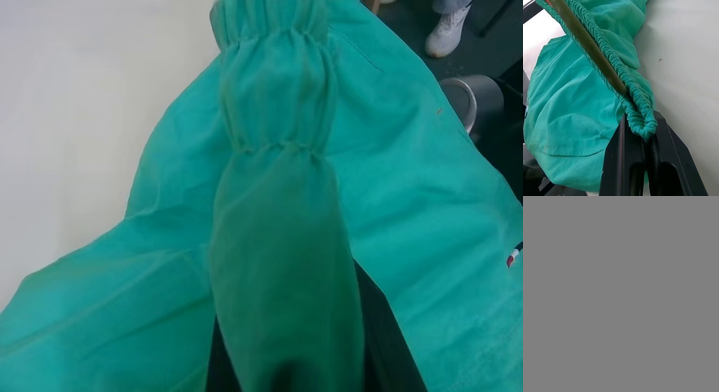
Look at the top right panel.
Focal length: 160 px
**What is the range offset of the spot at column 677, row 8 behind the spot at column 623, row 94?**
16.3 centimetres

**Give me the direct distance from the spot at column 670, row 15 to the spot at column 646, row 37.**
5.3 centimetres

**Need the farther of the spot at column 670, row 15 and the spot at column 631, row 106 from the camera.**
the spot at column 670, row 15

